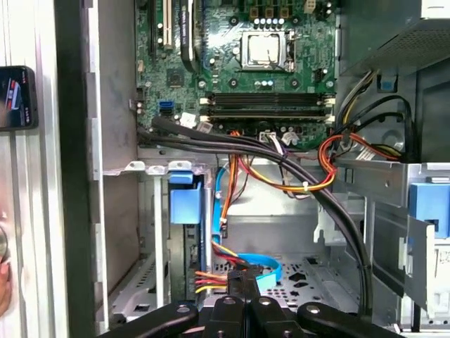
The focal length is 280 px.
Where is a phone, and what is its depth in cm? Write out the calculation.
Pixel: (17, 86)
Edge pixels: (18, 66), (18, 129)
Apparent size = 129 - 66 = 63 px
Physical size ≈ 7.9 cm
Distance = focal length × physical size / apparent size = 280 × 7.9 / 63 = 35.1 cm
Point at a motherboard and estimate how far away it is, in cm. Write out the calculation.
Pixel: (226, 66)
Edge pixels: (136, 75), (334, 75)
Apparent size = 334 - 136 = 198 px
Physical size ≈ 24.3 cm
Distance = focal length × physical size / apparent size = 280 × 24.3 / 198 = 34.4 cm
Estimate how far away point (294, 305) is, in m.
0.263
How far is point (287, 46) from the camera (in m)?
0.332
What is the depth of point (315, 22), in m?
0.335
